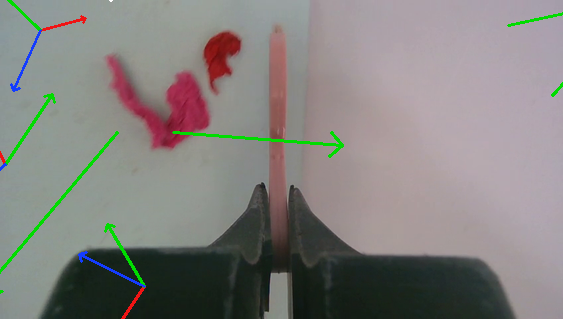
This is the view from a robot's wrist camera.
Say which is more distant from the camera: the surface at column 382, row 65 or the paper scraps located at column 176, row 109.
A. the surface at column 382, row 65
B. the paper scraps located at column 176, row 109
A
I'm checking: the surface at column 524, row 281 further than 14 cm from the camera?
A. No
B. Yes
B
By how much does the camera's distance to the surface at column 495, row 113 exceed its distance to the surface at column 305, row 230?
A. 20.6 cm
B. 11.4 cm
A
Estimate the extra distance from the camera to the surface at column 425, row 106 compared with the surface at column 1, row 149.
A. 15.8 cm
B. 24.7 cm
A
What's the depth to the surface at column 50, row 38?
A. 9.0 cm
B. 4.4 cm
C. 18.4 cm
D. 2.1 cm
C
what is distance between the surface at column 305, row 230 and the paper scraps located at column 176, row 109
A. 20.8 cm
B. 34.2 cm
A
